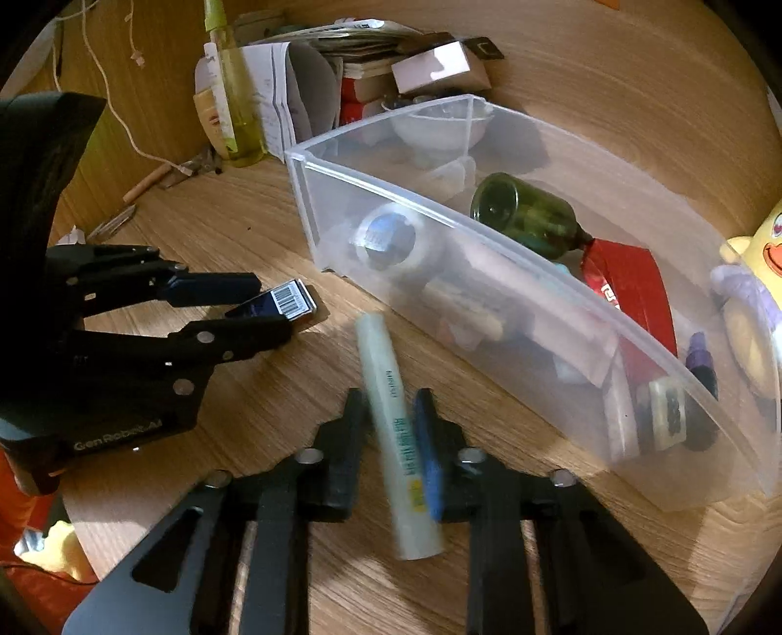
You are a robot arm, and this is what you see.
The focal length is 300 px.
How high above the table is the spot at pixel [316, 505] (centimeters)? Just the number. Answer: 5.2
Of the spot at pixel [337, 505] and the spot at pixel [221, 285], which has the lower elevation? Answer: spot at pixel [221, 285]
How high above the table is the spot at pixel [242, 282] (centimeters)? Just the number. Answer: 1.9
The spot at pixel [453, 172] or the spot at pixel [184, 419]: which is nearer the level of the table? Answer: spot at pixel [453, 172]
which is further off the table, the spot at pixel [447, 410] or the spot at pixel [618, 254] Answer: spot at pixel [618, 254]
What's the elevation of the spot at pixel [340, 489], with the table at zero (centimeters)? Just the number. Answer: 4.9
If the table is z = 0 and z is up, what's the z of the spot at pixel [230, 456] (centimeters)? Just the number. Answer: 0.0
